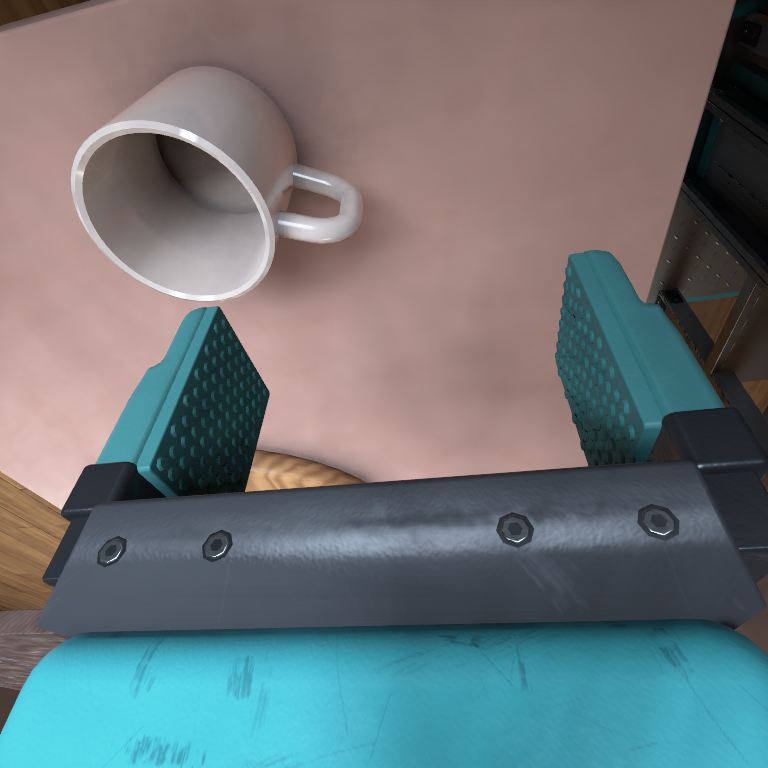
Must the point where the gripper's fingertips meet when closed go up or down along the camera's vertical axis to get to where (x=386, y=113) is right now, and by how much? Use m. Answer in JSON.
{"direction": "up", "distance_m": 0.121}

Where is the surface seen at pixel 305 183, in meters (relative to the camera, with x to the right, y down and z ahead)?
(-0.040, -0.102, 0.230)

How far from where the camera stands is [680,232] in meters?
0.895

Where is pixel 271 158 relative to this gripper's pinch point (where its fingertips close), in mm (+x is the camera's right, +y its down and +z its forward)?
(-52, -84, 66)

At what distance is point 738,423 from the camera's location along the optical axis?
0.229 feet

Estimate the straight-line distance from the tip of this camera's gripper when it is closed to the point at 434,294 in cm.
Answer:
18.8

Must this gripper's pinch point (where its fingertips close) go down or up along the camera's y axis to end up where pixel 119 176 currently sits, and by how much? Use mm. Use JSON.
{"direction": "up", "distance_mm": 79}

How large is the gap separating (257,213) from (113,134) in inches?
3.99

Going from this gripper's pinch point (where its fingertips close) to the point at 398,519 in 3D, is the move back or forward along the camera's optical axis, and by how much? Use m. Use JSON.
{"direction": "back", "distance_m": 0.066}

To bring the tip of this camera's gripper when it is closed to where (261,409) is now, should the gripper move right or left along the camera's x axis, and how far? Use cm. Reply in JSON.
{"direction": "left", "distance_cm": 4.2}

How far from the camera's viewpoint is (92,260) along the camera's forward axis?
296 mm

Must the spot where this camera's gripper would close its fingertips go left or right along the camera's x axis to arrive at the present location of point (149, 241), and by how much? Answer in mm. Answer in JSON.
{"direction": "left", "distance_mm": 117}

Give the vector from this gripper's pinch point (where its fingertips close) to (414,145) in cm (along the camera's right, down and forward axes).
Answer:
(1.3, -11.1, 10.7)

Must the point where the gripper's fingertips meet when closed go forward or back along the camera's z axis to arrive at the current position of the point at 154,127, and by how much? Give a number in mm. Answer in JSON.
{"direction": "forward", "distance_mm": 28}

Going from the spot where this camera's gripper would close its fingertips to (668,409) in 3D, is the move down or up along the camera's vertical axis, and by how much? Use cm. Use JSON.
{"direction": "down", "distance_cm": 1.9}

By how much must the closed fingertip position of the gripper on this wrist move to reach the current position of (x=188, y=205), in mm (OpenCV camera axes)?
(-112, -84, 119)

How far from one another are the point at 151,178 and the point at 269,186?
0.086 metres

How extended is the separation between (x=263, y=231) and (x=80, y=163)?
85 millimetres

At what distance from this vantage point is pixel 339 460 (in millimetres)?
473

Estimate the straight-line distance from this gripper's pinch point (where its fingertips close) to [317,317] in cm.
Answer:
20.6
